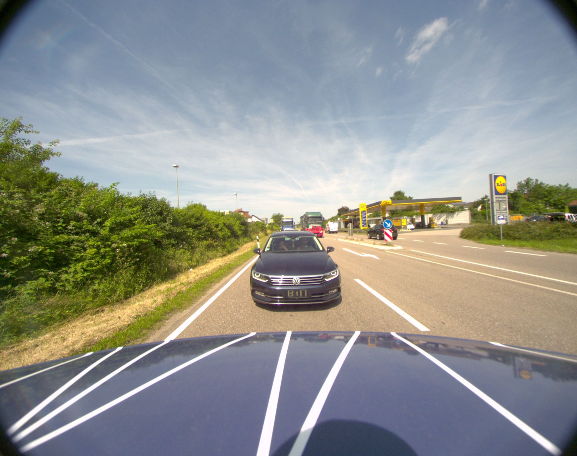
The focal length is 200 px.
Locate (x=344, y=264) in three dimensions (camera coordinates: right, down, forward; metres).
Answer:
(2.45, 1.52, 9.01)

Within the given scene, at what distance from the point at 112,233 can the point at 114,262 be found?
1246 millimetres

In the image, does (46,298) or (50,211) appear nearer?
(46,298)

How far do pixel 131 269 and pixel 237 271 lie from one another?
11.9 ft

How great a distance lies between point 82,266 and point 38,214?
1.87 meters

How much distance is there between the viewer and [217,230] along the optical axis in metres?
15.9

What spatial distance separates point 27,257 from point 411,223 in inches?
1844

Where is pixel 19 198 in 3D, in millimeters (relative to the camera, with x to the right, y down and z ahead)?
(-8065, -933, 6049)

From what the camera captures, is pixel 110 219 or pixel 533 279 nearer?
pixel 533 279

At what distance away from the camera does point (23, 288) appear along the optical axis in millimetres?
5061

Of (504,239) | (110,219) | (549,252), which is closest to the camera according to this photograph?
(110,219)

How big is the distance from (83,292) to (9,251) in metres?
1.78

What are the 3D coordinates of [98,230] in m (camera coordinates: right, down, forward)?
(-6.57, 0.00, 6.94)

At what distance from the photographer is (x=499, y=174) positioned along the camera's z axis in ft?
64.2

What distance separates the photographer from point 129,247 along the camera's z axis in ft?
22.4

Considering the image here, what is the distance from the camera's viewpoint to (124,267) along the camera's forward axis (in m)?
6.82

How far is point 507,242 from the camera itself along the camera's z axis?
1414cm

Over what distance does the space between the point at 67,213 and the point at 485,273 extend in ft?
43.9

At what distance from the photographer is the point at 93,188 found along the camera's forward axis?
8519 millimetres

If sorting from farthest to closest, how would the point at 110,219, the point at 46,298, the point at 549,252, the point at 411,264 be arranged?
the point at 549,252 > the point at 411,264 > the point at 110,219 > the point at 46,298

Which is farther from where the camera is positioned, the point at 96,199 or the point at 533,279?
the point at 96,199

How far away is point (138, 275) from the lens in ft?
23.7

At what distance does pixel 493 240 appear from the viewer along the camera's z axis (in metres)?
15.4
